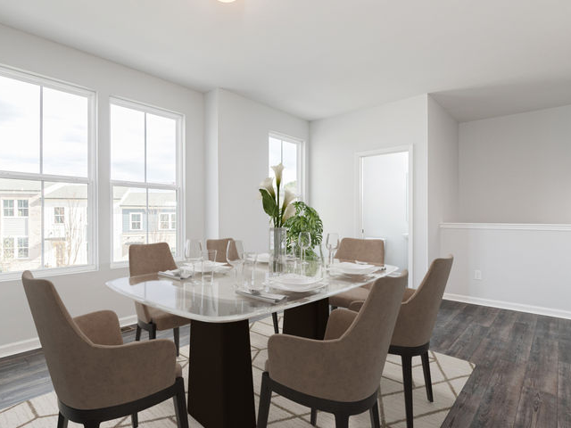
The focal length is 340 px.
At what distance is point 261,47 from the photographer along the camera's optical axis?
3.25 meters

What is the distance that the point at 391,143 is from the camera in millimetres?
4908

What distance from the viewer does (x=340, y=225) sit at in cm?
550

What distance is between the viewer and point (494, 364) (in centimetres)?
276

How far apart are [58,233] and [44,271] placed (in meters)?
0.37

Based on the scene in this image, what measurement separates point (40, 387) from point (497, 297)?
197 inches

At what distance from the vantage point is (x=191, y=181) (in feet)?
14.0

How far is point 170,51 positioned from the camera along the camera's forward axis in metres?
3.28

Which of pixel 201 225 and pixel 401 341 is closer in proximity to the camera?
pixel 401 341

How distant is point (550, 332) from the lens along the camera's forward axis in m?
3.58

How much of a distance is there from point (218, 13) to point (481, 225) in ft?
13.6

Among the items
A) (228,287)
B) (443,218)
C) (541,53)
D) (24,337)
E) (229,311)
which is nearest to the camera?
(229,311)

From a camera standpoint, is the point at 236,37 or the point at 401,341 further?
the point at 236,37

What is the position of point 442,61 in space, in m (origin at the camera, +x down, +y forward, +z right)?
(-1.59, 3.61, 1.64)

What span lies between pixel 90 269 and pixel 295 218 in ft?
8.39

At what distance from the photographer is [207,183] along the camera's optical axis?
173 inches

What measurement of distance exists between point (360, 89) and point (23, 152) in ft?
12.3

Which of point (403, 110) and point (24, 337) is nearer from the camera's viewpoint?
point (24, 337)

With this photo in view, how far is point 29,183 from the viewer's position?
296 centimetres

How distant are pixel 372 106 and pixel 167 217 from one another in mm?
3352

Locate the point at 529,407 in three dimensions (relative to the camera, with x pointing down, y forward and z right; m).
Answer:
(1.19, 2.14, 1.50)

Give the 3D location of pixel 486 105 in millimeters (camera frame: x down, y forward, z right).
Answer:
(-1571, 5020, 2910)

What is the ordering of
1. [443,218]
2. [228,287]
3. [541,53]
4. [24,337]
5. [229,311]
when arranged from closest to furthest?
[229,311] → [228,287] → [24,337] → [541,53] → [443,218]
